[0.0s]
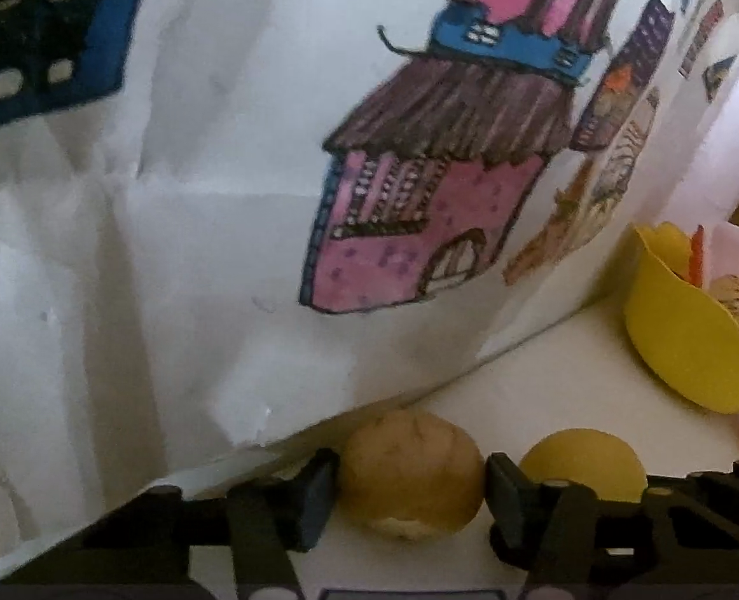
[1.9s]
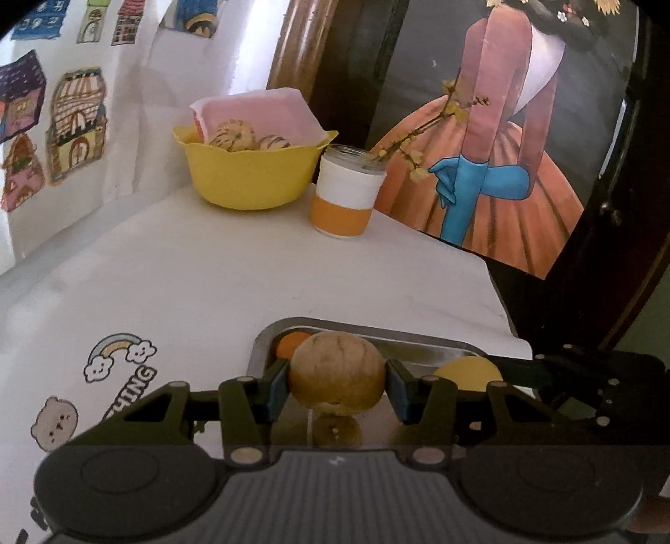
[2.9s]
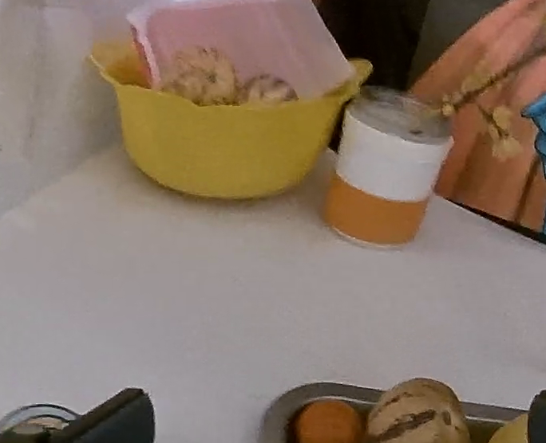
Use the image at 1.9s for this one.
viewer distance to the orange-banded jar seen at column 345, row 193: 0.354 m.
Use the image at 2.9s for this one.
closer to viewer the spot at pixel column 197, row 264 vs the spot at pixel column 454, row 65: The spot at pixel column 197, row 264.
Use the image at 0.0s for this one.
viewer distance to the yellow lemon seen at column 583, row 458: 0.155 m.
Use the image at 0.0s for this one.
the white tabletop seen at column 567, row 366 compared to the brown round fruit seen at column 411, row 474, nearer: The brown round fruit.
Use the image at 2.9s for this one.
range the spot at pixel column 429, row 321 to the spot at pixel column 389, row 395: 0.135 m.
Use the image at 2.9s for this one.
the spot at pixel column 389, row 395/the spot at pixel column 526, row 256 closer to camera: The spot at pixel column 389, row 395.
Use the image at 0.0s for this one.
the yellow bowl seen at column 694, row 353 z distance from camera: 0.295 m.
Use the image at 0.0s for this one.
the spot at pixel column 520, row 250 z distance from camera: 0.155 m.
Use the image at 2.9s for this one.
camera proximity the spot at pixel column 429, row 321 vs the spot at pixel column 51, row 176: The spot at pixel column 429, row 321.
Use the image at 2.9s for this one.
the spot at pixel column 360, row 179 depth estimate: 0.428 m.
